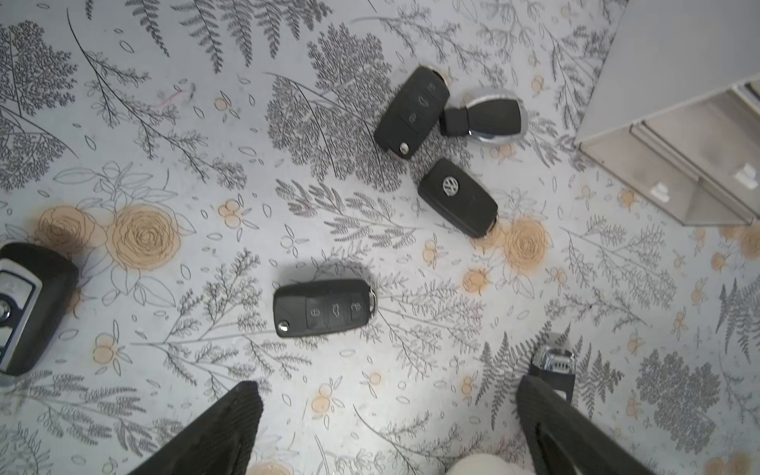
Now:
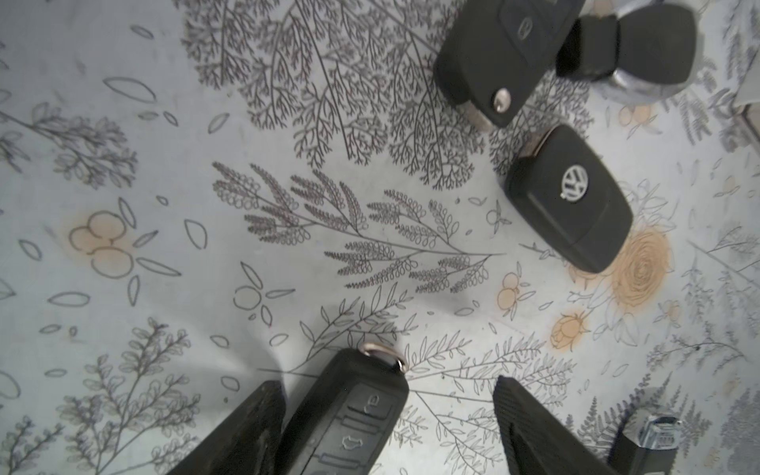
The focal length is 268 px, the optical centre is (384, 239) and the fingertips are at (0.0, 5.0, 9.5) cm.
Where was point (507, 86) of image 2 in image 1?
[405, 141]
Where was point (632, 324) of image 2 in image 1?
[526, 282]
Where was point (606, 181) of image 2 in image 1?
[471, 185]
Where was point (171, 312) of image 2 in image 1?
[253, 246]
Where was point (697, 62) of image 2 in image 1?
[526, 123]
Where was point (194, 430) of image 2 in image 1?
[257, 309]
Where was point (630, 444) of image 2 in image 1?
[536, 369]
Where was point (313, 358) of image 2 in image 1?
[317, 277]
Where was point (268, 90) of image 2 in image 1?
[300, 149]
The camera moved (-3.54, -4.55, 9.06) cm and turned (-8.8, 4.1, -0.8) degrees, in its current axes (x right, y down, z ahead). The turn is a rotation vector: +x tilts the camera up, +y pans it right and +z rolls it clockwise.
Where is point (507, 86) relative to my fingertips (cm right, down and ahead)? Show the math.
Same point in image 1: (405, 141)
Lens distortion: small
Corrected for the turn = (405, 141) rotated by (8.8, -4.1, 0.8) degrees = (388, 92)
Shift in x = 388 − 507 = -119 px
Pixels from centre = 388 − 384 = 4 px
Depth = (focal length × move right − pixels from centre × move ahead) ÷ shift = (268 × (-3.54) − 4 × 9.06) ÷ (-119) = (-948.72 − 36.24) ÷ (-119) = -984.96 ÷ (-119) = 8.3 cm
Right of the camera ≈ 3.8 cm
Down from the camera ≈ -4.4 cm
From the fingertips = (right, down, depth) − fingertips = (3.8, -4.4, 8.3) − (0.0, 5.0, 9.5) = (3.8, -9.4, -1.2) cm
Between the fingers? no
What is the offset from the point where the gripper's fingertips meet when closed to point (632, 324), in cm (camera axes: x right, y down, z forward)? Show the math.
Same point in image 1: (526, 282)
Lens distortion: small
Corrected for the turn = (526, 282) rotated by (8.8, -4.1, 0.8) degrees = (500, 241)
Shift in x = 500 − 632 = -132 px
Pixels from centre = 500 − 384 = 116 px
Depth = (focal length × move right − pixels from centre × move ahead) ÷ shift = (268 × (-3.54) − 116 × 9.06) ÷ (-132) = (-948.72 − 1050.96) ÷ (-132) = -1999.68 ÷ (-132) = 15.1 cm
Right of the camera ≈ 14.0 cm
Down from the camera ≈ 4.6 cm
From the fingertips = (right, down, depth) − fingertips = (14.0, 4.6, 15.1) − (0.0, 5.0, 9.5) = (14.0, -0.4, 5.6) cm
Between the fingers? no
